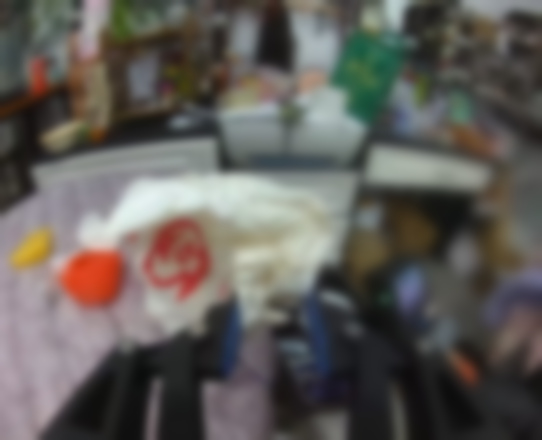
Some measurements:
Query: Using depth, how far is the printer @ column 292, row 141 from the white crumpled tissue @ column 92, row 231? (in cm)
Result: 51.1
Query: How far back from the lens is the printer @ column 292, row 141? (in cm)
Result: 61.3
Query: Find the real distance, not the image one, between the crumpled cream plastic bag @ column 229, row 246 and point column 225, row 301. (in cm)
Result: 2.4
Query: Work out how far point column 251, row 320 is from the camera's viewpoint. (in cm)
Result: 9.8
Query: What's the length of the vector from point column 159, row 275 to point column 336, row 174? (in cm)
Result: 69.2
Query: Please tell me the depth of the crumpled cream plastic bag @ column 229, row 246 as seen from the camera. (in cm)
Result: 10.2
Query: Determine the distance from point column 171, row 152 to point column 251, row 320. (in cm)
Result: 63.6
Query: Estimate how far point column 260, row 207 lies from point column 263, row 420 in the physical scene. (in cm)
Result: 17.0
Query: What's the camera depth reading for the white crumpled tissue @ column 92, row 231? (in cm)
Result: 27.6
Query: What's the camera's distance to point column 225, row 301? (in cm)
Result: 9.3
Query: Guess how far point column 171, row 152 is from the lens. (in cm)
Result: 62.2
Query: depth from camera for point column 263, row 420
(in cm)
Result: 14.2
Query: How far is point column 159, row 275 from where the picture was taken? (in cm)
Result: 12.1
